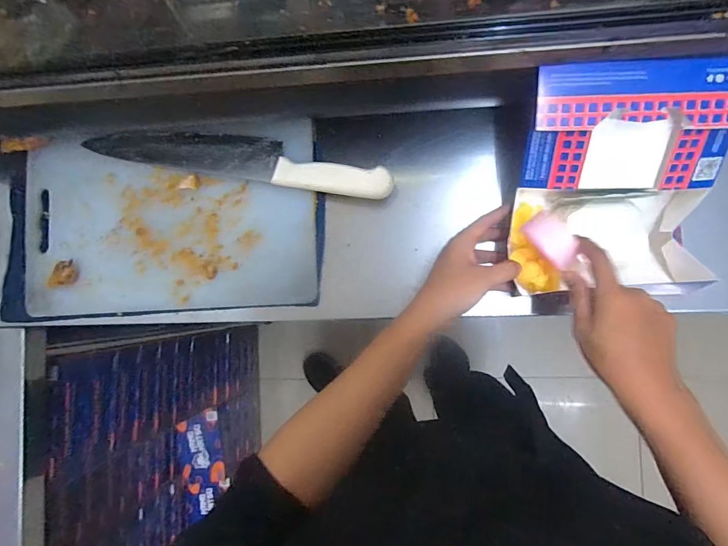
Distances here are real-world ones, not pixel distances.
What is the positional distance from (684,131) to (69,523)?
99.7cm

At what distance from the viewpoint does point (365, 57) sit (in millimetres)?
378

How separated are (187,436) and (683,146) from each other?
1.081 meters

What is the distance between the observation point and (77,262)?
483 millimetres

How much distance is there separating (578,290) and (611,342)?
51 mm

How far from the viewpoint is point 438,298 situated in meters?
0.362

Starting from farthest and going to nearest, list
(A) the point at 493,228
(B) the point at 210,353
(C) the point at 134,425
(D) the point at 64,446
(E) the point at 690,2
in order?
(B) the point at 210,353 > (C) the point at 134,425 > (D) the point at 64,446 > (A) the point at 493,228 > (E) the point at 690,2

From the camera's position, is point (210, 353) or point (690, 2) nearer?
point (690, 2)

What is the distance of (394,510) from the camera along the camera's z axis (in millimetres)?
550

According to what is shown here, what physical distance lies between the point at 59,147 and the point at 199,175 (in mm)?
168

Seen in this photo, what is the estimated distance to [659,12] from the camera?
30.9 cm

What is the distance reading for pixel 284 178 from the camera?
45.3cm

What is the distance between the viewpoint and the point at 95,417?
25.52 inches

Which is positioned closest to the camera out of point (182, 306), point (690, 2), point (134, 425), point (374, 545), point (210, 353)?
point (690, 2)

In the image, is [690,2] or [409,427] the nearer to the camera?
[690,2]

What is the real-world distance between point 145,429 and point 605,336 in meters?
0.772

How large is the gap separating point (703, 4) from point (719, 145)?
11.6 cm

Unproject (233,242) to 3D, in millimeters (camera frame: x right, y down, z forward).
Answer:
(-144, -34, 467)

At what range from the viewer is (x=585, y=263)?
34.0 centimetres

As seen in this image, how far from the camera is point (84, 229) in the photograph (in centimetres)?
49.1

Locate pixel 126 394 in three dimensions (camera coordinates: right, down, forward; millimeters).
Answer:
(-396, 205, 714)

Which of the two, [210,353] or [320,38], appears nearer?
[320,38]

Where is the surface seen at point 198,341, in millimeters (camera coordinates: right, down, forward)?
(-372, 156, 949)
